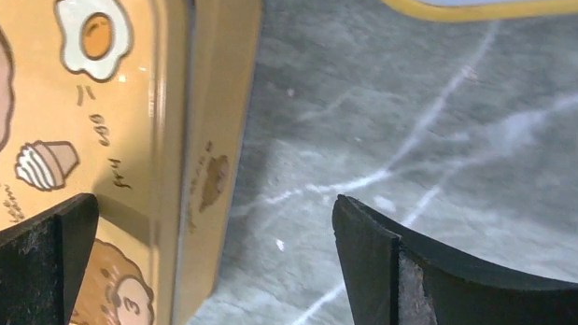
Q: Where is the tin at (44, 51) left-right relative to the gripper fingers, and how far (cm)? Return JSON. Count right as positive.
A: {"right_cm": -5.8}
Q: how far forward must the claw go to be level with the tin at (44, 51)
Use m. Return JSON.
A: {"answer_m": 0.032}
